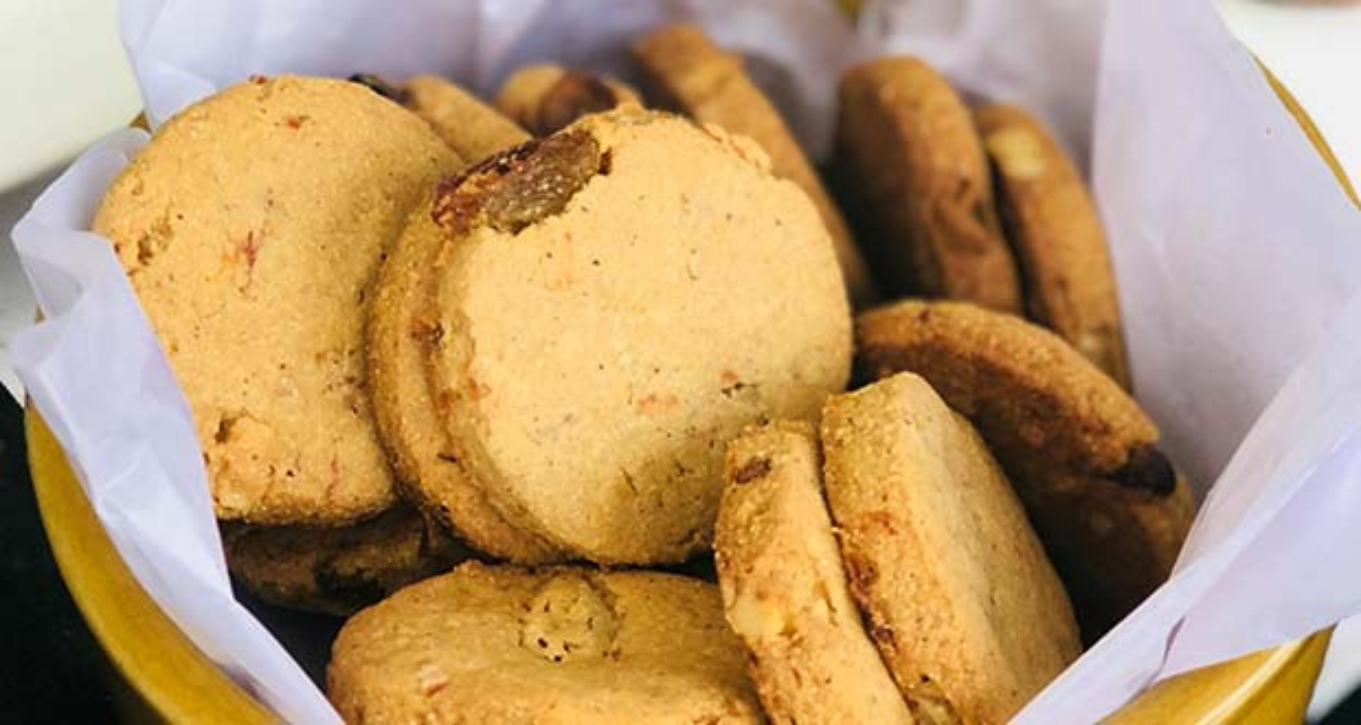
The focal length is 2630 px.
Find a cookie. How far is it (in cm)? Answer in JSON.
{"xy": [628, 326], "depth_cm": 30.3}
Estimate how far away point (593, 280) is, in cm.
30.0
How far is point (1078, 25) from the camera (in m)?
0.38
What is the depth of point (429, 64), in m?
0.37
